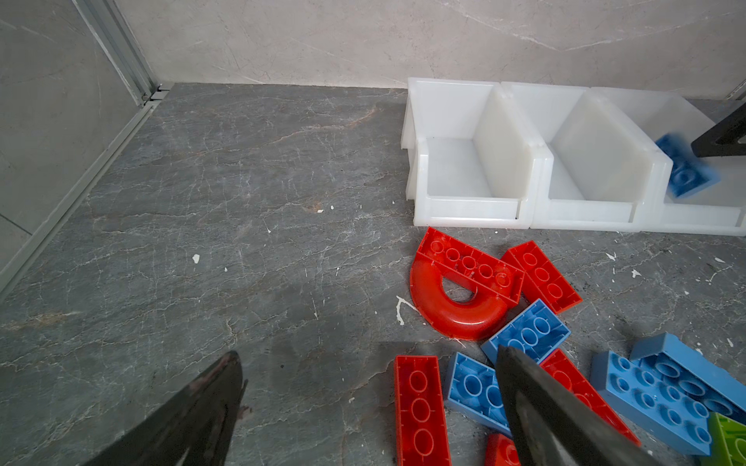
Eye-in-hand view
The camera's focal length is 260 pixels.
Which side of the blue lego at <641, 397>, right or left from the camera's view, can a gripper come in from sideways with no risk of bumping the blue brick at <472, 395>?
right
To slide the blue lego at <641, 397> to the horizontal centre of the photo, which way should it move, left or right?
left
